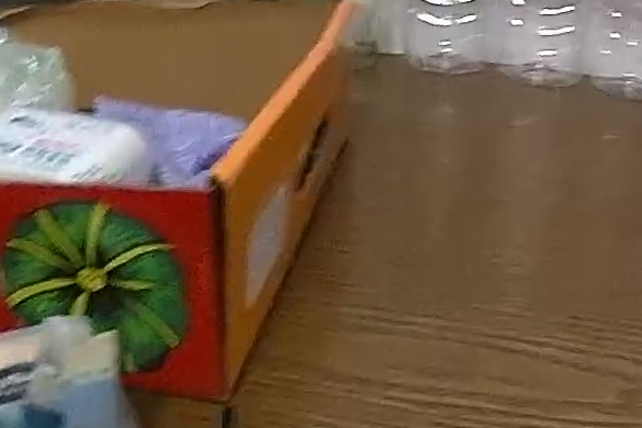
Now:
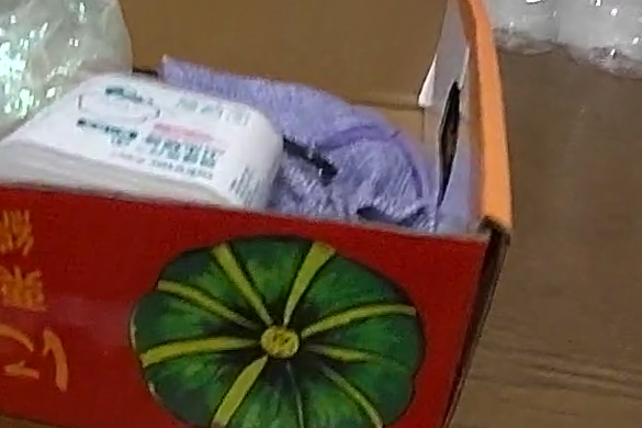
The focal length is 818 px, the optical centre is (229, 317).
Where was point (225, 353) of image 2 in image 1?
[59, 291]
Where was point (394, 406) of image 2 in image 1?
[180, 326]
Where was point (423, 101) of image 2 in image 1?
hidden
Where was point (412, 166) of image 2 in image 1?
hidden
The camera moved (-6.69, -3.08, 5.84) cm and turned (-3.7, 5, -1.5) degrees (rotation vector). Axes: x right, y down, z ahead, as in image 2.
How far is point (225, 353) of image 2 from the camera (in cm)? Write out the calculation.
In image 1: (59, 291)
Lens distortion: small
With the camera's turn undone = (59, 291) rotated by (3.7, -5, 1.5) degrees = (-17, 231)
Shift in x = -17 − 225 = -242 px
Pixels from centre = -17 − 229 = -246 px
Depth = (focal length × move right − pixels from centre × move ahead) / shift = (818 × (-6.69) − (-246) × 5.84) / (-242) = (-5472.42 − (-1436.64)) / (-242) = -4035.78 / (-242) = 16.7 cm
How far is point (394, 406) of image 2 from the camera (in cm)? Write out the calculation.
In image 1: (180, 326)
Lens distortion: small
With the camera's turn undone = (180, 326) rotated by (3.7, -5, 1.5) degrees = (108, 271)
Shift in x = 108 − 394 = -286 px
Pixels from centre = 108 − 229 = -121 px
Depth = (focal length × move right − pixels from centre × move ahead) / shift = (818 × (-6.69) − (-121) × 5.84) / (-286) = (-5472.42 − (-706.64)) / (-286) = -4765.78 / (-286) = 16.7 cm
